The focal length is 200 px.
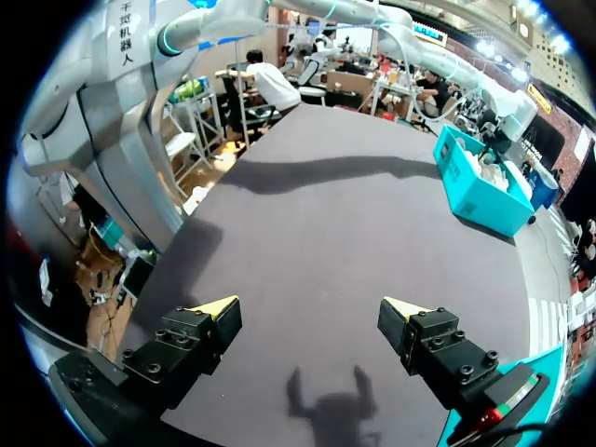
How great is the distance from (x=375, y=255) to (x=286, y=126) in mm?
605

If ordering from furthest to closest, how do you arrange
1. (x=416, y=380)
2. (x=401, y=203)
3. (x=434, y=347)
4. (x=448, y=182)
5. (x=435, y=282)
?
(x=448, y=182), (x=401, y=203), (x=435, y=282), (x=416, y=380), (x=434, y=347)

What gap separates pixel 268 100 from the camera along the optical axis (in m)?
1.594

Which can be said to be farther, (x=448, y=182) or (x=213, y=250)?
(x=448, y=182)

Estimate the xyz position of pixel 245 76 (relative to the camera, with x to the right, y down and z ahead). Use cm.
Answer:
(-60.9, -141.6, 134.3)

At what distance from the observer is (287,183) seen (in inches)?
18.79

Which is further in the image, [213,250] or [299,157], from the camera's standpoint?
[299,157]

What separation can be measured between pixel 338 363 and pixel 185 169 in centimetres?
218.0

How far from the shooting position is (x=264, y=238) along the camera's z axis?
378 millimetres

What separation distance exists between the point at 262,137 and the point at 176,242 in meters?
0.465

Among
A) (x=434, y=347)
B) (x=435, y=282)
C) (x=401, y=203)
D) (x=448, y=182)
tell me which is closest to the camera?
(x=434, y=347)

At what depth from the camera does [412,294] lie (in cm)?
31.5

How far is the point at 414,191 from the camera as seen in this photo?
0.489m

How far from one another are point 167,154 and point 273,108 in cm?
121.6

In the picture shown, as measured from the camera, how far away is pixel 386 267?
0.349 metres

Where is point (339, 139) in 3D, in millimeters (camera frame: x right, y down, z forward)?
(101, -317, 636)

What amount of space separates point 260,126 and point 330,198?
147.5 cm

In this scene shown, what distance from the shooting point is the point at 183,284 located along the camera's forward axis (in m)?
0.306

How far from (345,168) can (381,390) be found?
20.83 inches

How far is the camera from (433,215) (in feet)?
1.437

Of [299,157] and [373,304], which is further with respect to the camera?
[299,157]

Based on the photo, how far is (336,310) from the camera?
0.982ft

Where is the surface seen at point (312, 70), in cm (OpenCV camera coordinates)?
(2.5, -256.5, 240.8)
